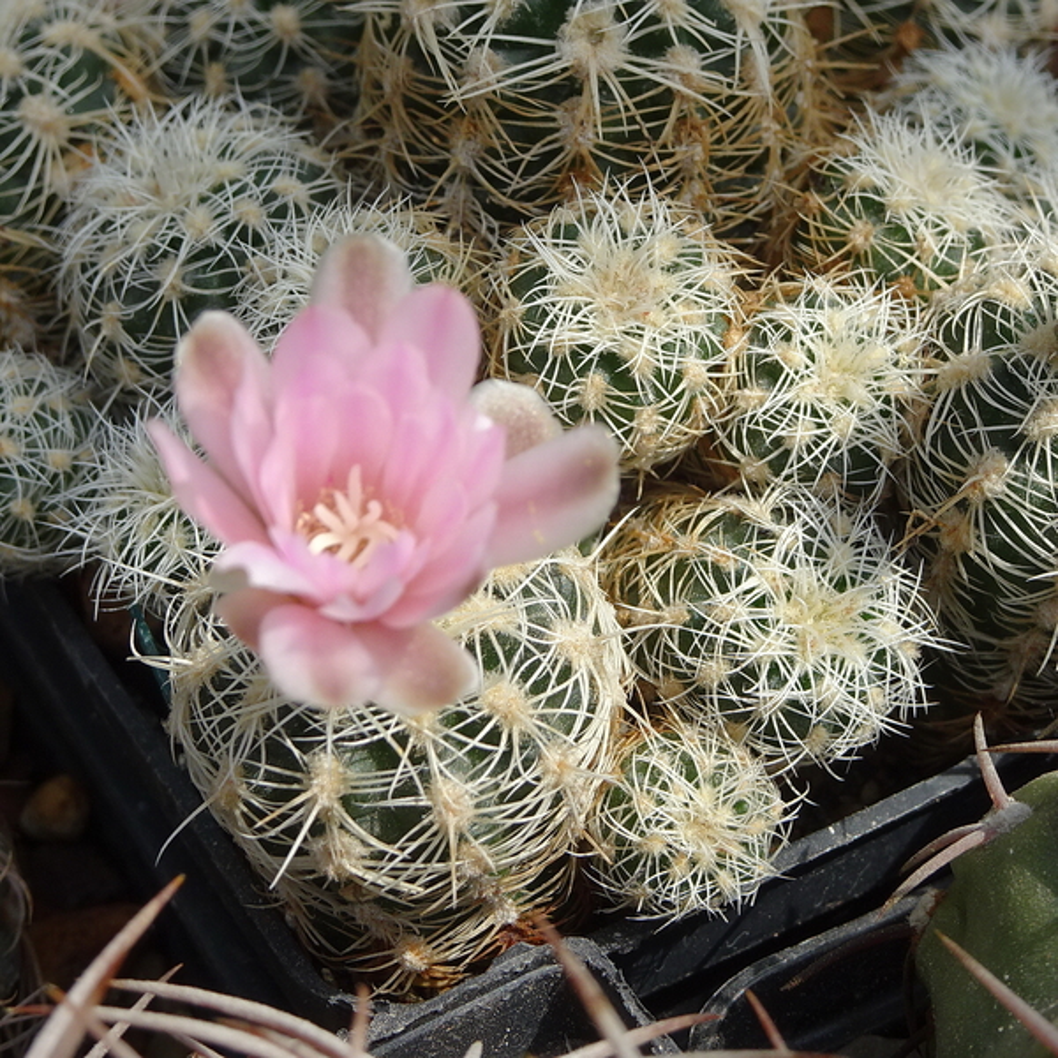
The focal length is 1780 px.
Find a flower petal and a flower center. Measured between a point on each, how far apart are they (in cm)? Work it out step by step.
Flower petal: at (223, 392), depth ≈ 12.3 cm
Flower center: at (346, 524), depth ≈ 12.3 cm
Difference across the image ≈ 1.2 cm
Depth difference = 12.3 − 12.3 = 0.0 cm
Total distance = √(difference across the image² + depth difference²) = √(1.2² + 0.0²) = 1.2 cm
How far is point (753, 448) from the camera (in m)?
0.183
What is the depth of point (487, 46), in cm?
18.3
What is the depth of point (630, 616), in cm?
18.4
